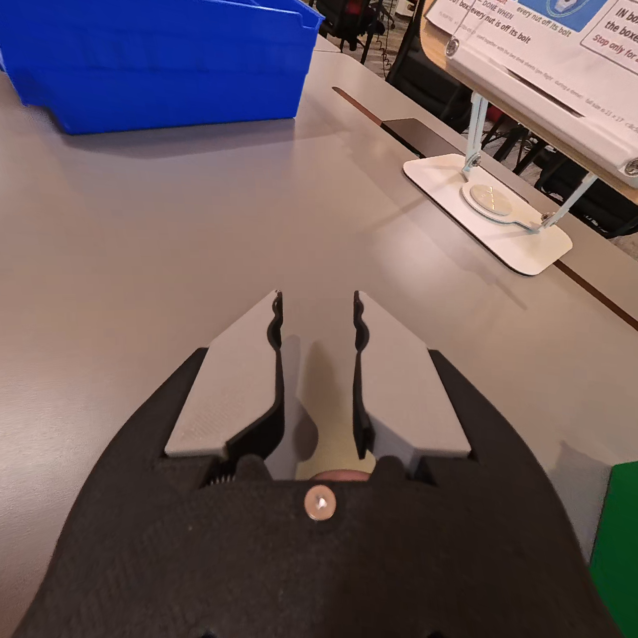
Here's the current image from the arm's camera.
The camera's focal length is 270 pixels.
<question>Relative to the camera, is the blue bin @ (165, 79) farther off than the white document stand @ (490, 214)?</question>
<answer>Nope</answer>
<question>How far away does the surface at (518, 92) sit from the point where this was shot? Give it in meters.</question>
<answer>Roughly 0.227 m</answer>
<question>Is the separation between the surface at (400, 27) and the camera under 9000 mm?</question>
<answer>Yep</answer>
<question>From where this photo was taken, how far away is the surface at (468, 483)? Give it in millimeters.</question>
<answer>Roughly 56 mm</answer>
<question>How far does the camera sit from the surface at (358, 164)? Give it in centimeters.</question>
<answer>Roughly 35.3 cm</answer>
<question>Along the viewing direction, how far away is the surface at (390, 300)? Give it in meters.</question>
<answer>Roughly 0.238 m</answer>
